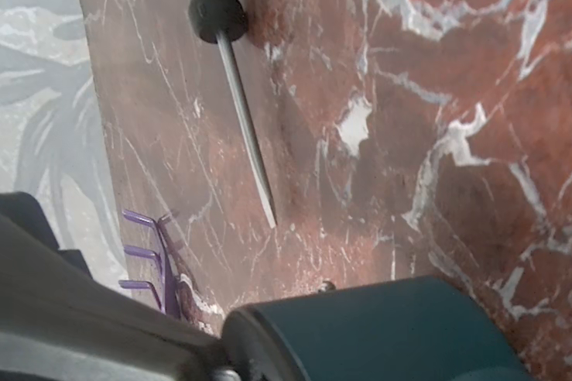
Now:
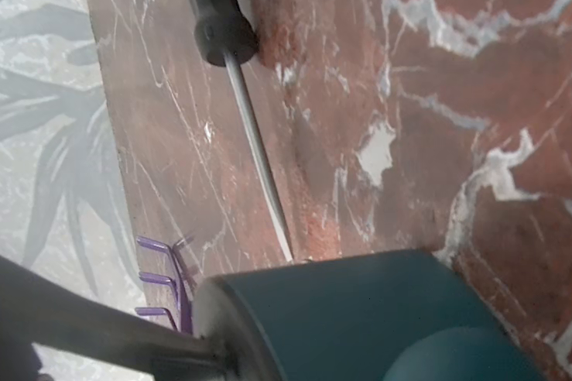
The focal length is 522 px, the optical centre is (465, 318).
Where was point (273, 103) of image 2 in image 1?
[261, 79]
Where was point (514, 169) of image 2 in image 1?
[470, 139]
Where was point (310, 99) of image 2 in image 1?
[296, 76]
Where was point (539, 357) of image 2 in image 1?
[488, 302]
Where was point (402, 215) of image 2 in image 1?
[376, 182]
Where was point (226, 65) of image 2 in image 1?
[218, 42]
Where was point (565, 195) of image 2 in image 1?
[510, 160]
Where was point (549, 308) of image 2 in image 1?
[497, 258]
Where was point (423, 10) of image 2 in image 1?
out of view
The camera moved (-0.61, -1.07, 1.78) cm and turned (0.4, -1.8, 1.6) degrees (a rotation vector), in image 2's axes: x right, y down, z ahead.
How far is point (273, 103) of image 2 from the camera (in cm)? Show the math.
Same point in image 1: (261, 79)
Lens distortion: small, but non-square pixels can throw off triangulation
Depth by eye ≈ 19.9 cm
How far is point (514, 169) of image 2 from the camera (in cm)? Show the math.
Same point in image 1: (470, 139)
Lens distortion: small, but non-square pixels can throw off triangulation
Depth by eye ≈ 10.8 cm
